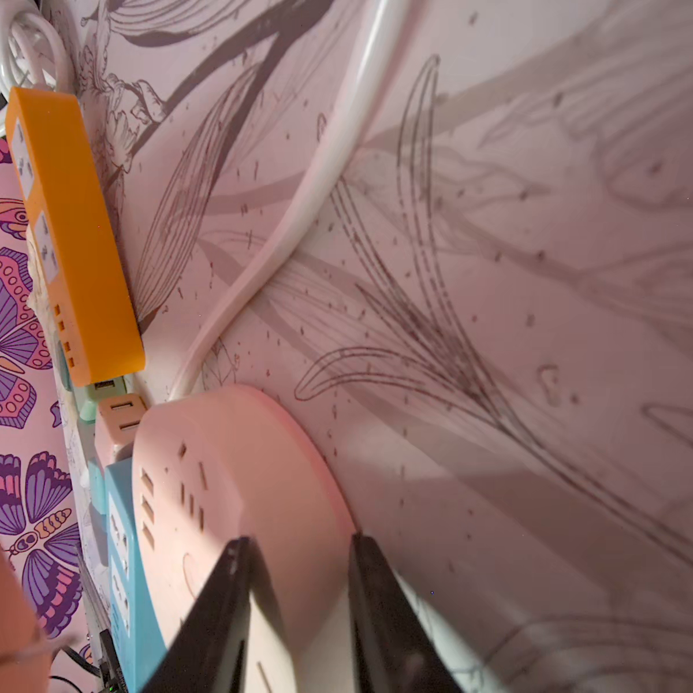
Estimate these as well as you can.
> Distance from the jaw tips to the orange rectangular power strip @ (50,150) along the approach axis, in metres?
Looks like 0.17 metres.
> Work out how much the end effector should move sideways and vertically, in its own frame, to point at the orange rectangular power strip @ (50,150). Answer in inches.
The alignment correction needed for the orange rectangular power strip @ (50,150) in the gripper's frame is 6 inches left and 3 inches up.
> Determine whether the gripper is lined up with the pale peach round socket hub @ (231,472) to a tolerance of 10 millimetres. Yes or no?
No.
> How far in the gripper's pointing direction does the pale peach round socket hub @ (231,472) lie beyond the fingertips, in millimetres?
12 millimetres along the approach axis.
